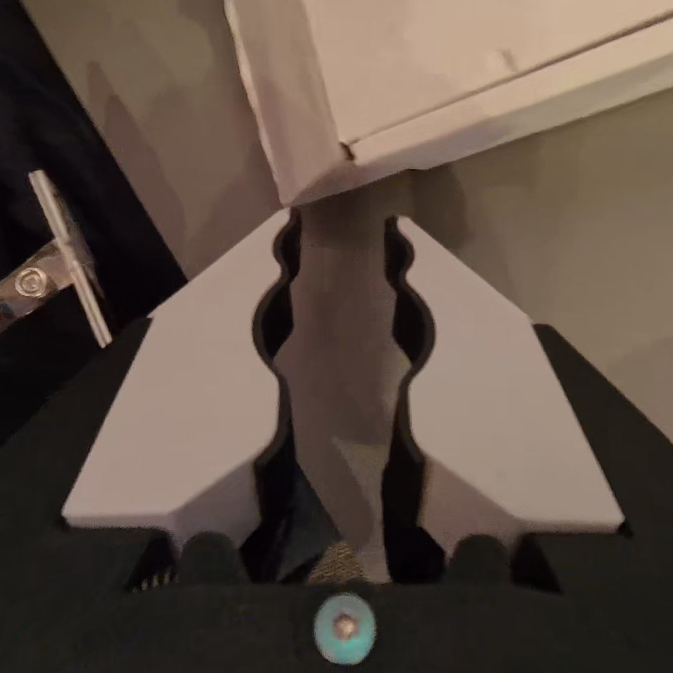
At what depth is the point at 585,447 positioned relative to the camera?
7.4 centimetres

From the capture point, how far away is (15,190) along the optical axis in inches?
8.60

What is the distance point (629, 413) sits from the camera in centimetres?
7.9

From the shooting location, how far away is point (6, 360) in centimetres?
18.9

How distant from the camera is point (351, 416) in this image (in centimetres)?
19.7

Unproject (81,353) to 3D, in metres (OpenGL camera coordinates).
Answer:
(-0.102, -0.004, -0.212)

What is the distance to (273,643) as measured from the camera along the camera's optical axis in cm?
5.3

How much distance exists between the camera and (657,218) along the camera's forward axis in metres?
0.14

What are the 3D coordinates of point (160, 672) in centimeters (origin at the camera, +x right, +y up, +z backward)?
(-1.6, -2.9, -5.1)

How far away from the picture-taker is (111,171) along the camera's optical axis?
0.22m

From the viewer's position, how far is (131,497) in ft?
0.23
